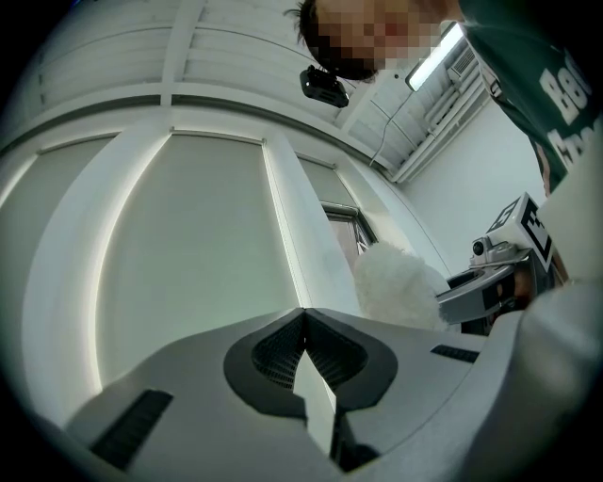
depth to the point at 174,257: 16 inches
the point at 223,317 distance from viewpoint: 15 inches
the point at 270,136 z distance from camera: 37 inches
3D distance between the point at 195,168 and the point at 174,257: 21 inches
less depth (the point at 195,286 vs the point at 280,242): the point at 195,286
depth of the point at 425,245: 43 inches
depth at the point at 195,168: 25 inches
the point at 280,242 ↔ the point at 223,317 distance: 14 inches
